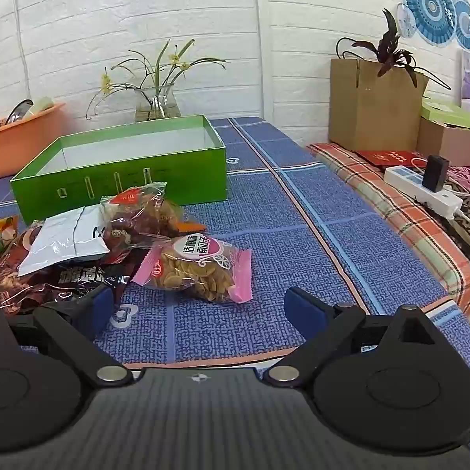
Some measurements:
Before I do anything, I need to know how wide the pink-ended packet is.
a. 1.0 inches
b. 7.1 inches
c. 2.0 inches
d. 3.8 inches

c

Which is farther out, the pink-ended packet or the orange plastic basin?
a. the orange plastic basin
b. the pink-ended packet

a

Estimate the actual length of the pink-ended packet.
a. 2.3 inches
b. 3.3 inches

b

